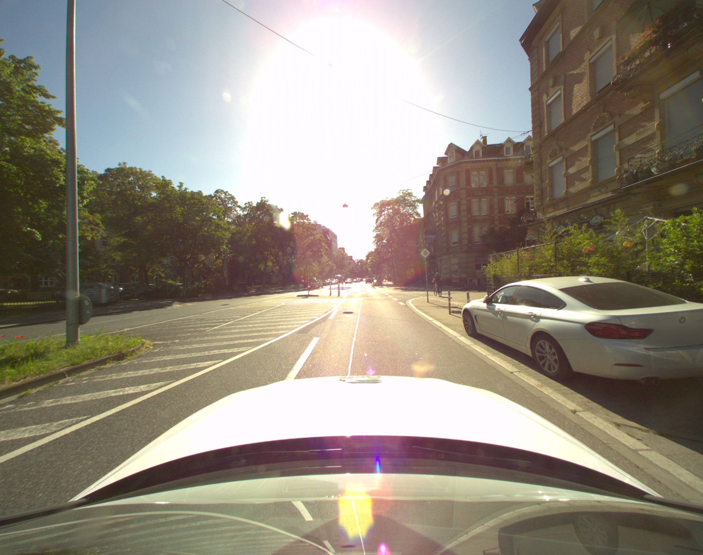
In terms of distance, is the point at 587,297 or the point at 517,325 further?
the point at 517,325

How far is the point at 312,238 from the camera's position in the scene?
47.3 metres

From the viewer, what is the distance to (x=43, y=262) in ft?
51.3

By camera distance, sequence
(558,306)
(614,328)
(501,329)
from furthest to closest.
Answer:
(501,329) > (558,306) > (614,328)

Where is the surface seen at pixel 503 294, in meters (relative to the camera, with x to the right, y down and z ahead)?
(3.04, 0.37, 5.43)

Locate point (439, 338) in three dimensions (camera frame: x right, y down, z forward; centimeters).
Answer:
(202, 151, 641)

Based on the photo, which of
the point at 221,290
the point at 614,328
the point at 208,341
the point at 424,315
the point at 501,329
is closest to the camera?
the point at 614,328

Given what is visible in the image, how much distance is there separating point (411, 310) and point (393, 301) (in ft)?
14.7

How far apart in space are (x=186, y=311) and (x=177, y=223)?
47.6 ft

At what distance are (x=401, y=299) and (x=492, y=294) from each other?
1165cm

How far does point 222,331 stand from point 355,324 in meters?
3.98

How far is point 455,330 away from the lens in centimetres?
736

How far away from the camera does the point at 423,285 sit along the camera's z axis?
121 feet

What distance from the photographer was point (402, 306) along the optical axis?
13350 mm

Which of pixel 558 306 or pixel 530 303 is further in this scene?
pixel 530 303

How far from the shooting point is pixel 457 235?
33874mm

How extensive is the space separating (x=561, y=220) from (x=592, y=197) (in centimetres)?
214

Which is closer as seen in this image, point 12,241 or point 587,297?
point 587,297

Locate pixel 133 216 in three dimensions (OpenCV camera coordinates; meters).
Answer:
(-27.97, -7.37, 32.93)

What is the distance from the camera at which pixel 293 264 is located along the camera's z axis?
62.5 metres

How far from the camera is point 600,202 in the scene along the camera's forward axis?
37.7 ft

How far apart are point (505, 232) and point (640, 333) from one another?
28265 millimetres

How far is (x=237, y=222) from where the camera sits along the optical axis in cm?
4041
